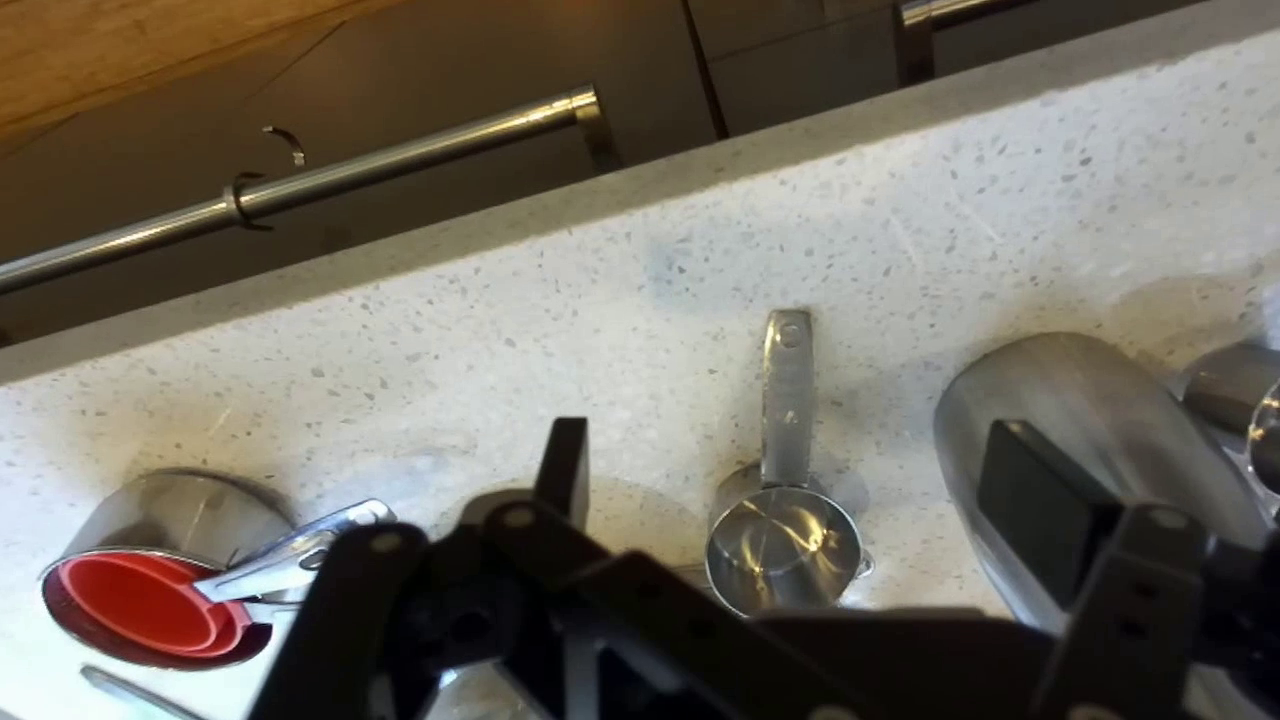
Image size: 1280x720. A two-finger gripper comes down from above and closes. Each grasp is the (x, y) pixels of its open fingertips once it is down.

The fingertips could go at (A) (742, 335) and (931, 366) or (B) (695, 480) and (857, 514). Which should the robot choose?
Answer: B

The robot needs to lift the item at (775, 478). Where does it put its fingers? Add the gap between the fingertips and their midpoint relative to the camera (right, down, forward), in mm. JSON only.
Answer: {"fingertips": [[677, 485], [878, 487]], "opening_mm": 86, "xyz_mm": [56, 52, 312]}

